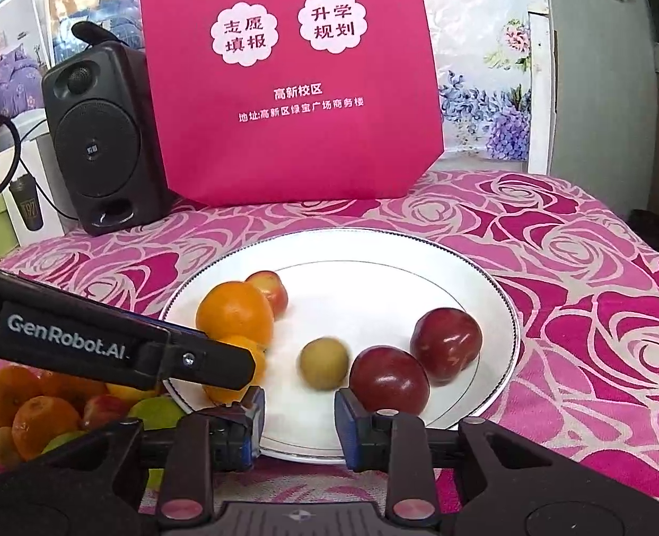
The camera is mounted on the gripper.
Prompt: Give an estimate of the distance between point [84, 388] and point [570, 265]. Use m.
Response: They're about 0.345 meters apart.

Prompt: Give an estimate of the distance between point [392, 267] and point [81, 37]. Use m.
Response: They're about 0.454 meters apart.

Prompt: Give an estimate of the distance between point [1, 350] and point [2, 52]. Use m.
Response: They're about 0.654 meters apart.

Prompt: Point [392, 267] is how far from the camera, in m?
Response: Roughly 0.284 meters.

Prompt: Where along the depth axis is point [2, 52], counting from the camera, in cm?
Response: About 39.1 centimeters.

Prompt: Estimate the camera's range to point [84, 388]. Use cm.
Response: About 17.4 centimeters.

